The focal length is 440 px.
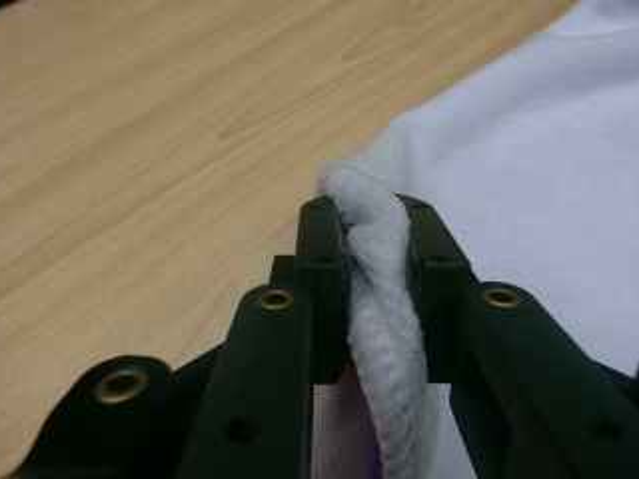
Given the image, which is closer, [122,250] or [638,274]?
[638,274]

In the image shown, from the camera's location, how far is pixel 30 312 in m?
0.161

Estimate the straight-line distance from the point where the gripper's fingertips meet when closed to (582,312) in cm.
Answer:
7.9

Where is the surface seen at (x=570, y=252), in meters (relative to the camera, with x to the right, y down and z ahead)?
(0.091, 0.005, 0.154)

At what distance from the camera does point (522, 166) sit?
17.7 centimetres

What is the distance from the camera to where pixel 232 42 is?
0.768 feet

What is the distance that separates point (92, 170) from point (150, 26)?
104 mm

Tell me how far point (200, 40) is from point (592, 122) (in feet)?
0.653

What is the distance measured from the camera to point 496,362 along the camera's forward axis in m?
0.063

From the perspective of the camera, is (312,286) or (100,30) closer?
(312,286)

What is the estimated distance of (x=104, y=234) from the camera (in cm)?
17.7

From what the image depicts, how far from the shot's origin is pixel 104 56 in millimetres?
236

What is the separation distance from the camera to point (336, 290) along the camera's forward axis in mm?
85

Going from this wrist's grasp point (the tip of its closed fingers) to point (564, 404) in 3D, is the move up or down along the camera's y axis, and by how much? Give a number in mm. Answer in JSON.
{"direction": "down", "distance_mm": 19}

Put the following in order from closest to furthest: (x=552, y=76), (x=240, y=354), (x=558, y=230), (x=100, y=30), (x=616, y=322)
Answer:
1. (x=240, y=354)
2. (x=616, y=322)
3. (x=558, y=230)
4. (x=552, y=76)
5. (x=100, y=30)

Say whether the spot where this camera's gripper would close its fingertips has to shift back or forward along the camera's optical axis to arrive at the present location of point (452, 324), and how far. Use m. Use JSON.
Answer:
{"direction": "back", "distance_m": 0.027}

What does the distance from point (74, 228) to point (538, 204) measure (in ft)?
0.610

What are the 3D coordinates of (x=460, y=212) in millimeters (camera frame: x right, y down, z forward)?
(55, -11, 168)

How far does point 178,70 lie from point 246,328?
0.195 metres

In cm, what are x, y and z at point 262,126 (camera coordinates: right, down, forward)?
(-2.6, -5.2, 20.1)

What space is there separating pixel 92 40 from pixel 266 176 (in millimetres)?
146

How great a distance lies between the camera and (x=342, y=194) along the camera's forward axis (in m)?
0.119

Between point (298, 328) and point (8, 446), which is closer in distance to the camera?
point (298, 328)

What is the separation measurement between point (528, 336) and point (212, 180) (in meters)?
0.149

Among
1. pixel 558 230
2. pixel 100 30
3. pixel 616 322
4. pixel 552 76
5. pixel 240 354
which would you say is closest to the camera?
pixel 240 354

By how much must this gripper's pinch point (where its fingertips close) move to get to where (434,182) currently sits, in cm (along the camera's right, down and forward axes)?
(3.3, -2.5, 6.4)

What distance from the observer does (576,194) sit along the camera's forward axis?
0.548 feet
